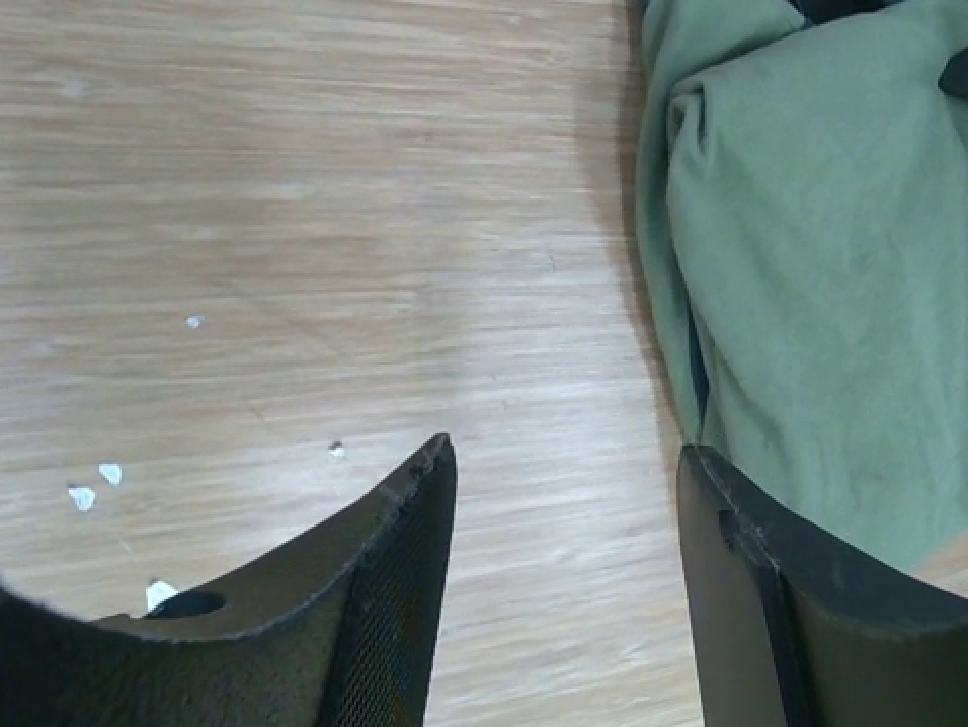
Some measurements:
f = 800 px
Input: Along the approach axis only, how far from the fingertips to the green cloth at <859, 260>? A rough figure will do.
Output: 14 cm
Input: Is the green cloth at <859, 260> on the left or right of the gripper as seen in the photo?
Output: right
